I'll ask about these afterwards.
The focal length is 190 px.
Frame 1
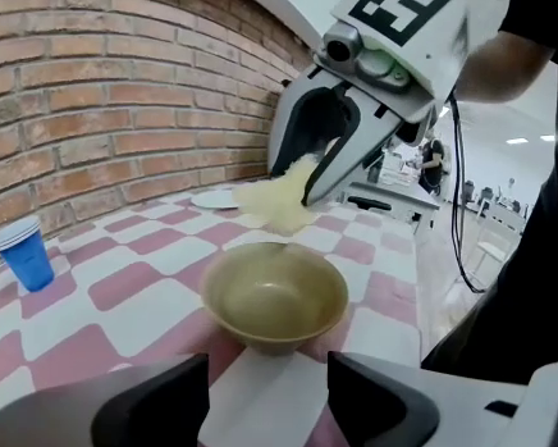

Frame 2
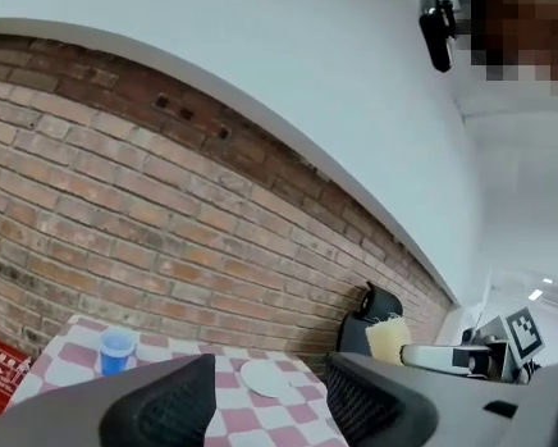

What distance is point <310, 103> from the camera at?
Approx. 54.4 centimetres.
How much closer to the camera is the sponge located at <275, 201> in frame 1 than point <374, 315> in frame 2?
63.7 centimetres.
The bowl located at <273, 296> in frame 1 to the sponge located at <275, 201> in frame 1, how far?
Approx. 9.8 centimetres.
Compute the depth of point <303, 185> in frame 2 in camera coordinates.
Approx. 71.6 centimetres.
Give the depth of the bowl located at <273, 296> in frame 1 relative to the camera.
Approx. 19.0 centimetres.
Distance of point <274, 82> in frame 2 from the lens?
Approx. 48.9 centimetres.
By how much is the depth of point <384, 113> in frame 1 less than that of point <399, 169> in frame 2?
64.4 centimetres.
